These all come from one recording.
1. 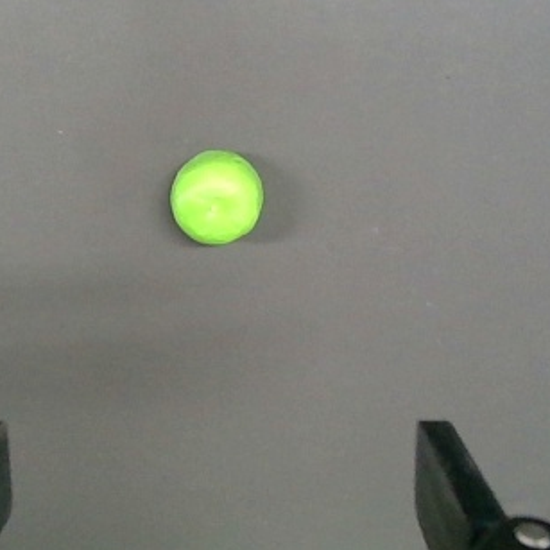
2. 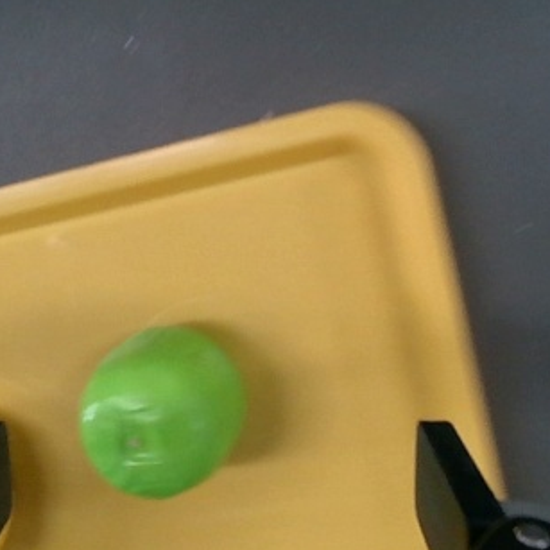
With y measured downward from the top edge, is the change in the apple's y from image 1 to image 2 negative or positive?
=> Positive.
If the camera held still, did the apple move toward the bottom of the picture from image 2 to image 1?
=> No.
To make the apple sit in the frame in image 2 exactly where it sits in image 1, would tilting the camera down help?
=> Yes.
